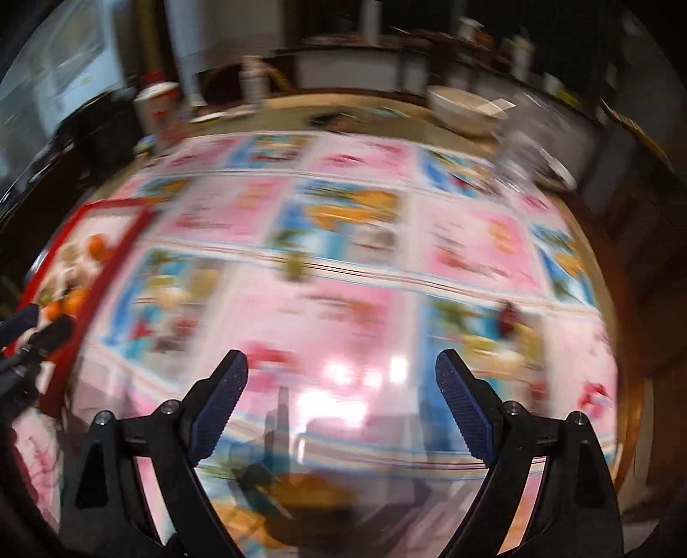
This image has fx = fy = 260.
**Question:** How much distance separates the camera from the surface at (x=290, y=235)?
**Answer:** 25.3 centimetres.

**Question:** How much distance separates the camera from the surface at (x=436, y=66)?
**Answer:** 87.9 centimetres.

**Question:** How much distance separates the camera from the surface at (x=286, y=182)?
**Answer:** 30.8 centimetres.

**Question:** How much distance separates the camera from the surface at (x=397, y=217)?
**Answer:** 26.8 centimetres.

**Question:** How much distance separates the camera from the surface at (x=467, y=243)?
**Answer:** 24.9 centimetres.

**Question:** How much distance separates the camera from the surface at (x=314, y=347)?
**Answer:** 18.7 centimetres.

